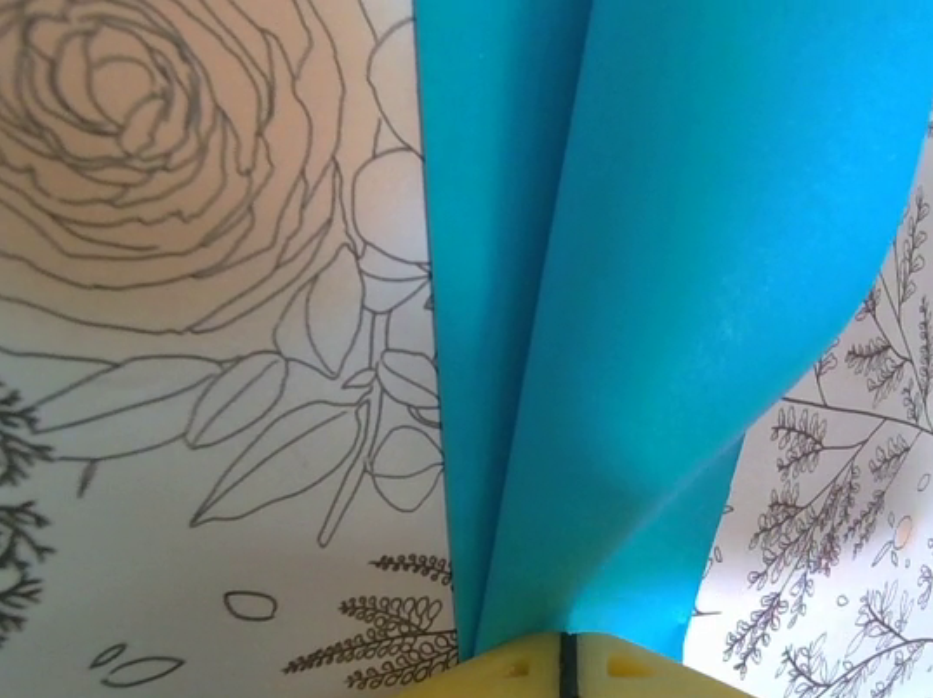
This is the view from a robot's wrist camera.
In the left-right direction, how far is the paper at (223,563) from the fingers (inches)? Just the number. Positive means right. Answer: -1.3
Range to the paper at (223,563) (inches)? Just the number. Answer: 2.5
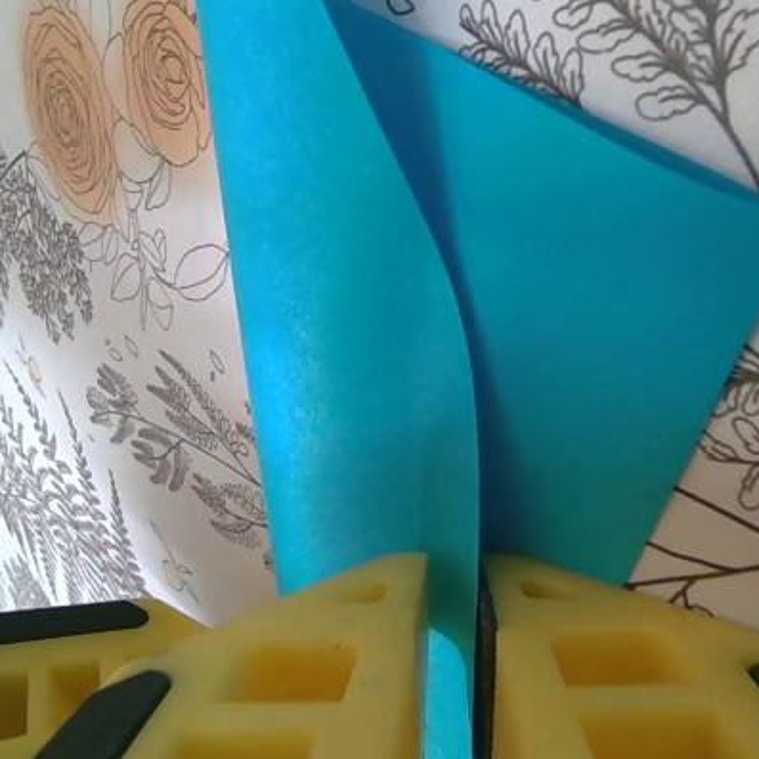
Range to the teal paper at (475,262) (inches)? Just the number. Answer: 2.9
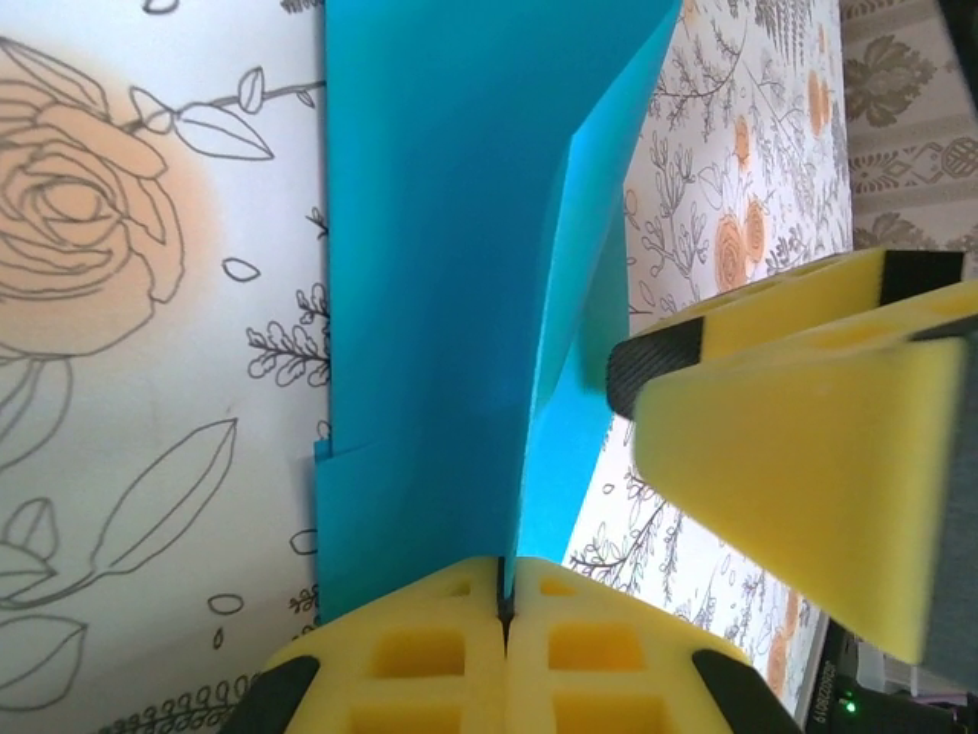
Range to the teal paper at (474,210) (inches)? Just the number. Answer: 3.6
